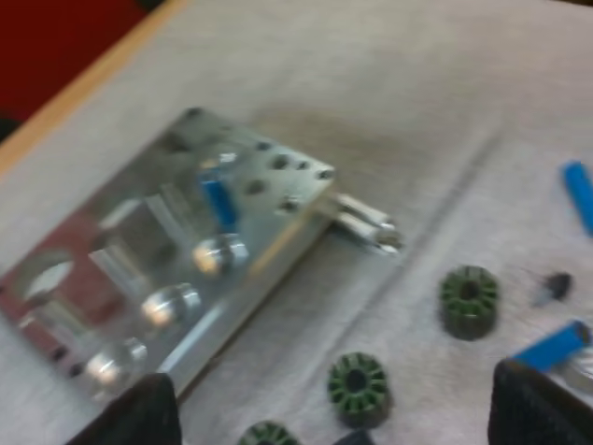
**i need the depth for point (257, 294)
A rough figure will do. Use a full sentence.**
The image puts point (257, 294) at a depth of 430 mm.

**i need the depth for point (160, 50)
A rough figure will do. Use a full sentence.**
The image puts point (160, 50) at a depth of 712 mm.

**i need the depth for point (170, 38)
A rough figure will do. Use a full sentence.**
The image puts point (170, 38) at a depth of 721 mm.

**i need the depth for point (499, 87)
A rough figure will do. Use a full sentence.**
The image puts point (499, 87) at a depth of 535 mm.

